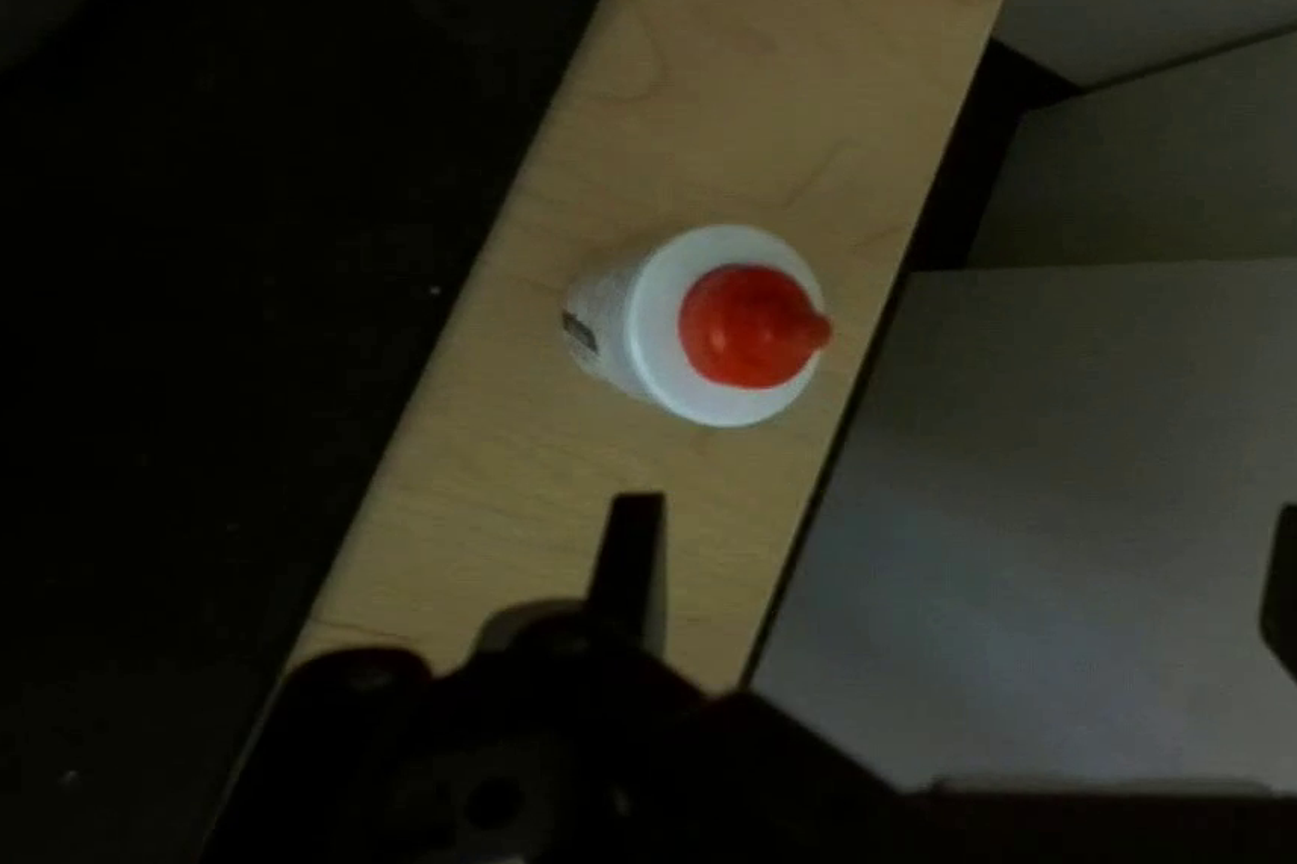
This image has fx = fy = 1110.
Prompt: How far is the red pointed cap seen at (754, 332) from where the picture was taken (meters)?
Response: 0.19 meters

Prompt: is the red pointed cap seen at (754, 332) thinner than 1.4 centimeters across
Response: No

